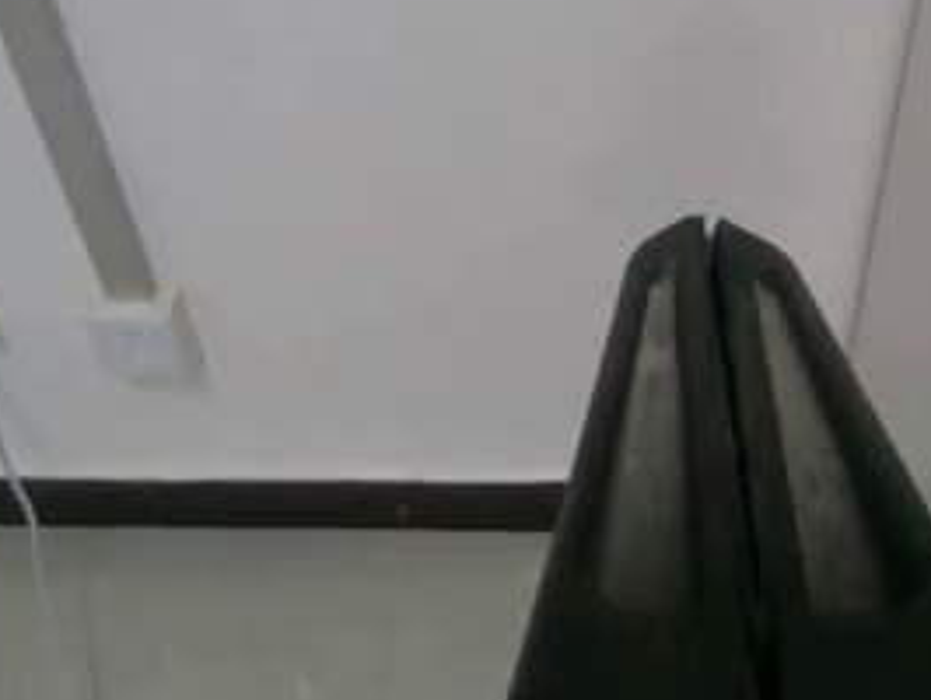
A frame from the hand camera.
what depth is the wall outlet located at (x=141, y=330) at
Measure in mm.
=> 742 mm
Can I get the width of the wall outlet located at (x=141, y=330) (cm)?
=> 6.6 cm
